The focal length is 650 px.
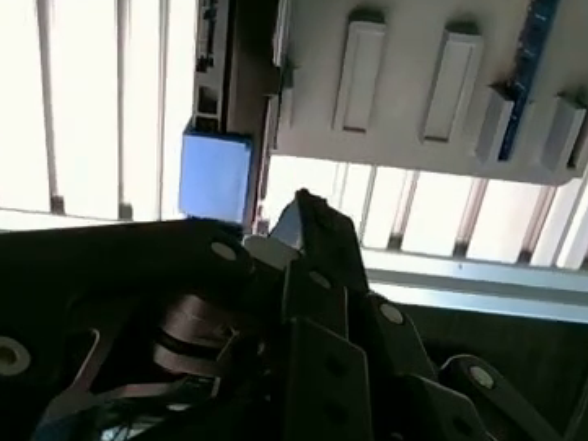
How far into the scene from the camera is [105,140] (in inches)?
14.04

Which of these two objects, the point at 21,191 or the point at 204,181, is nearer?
the point at 204,181

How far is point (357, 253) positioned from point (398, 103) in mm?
202

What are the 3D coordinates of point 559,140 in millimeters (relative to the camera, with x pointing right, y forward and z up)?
(133, 333, 39)

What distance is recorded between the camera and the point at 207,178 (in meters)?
0.195

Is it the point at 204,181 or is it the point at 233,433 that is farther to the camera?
the point at 204,181

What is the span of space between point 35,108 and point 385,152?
0.189 meters

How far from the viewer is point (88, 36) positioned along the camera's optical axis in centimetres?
33.2

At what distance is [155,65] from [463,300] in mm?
228

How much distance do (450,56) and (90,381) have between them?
0.268 m

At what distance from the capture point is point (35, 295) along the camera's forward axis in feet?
0.281

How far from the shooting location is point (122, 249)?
104mm

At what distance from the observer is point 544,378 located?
1.428 meters

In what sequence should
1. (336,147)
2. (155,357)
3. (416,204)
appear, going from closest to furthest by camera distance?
1. (155,357)
2. (336,147)
3. (416,204)

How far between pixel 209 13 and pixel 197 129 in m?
0.032

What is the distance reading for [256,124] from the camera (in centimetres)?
19.2

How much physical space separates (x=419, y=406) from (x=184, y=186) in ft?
0.390

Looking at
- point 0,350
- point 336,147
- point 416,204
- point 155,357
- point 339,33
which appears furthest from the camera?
point 416,204

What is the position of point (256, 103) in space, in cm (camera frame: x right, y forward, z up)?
(-1.1, 18.9, 3.3)

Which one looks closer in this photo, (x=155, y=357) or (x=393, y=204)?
(x=155, y=357)

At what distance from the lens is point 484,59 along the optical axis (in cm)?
33.1

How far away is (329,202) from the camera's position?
14.70 inches

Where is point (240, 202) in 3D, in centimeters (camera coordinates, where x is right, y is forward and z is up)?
(-1.6, 19.7, 0.5)
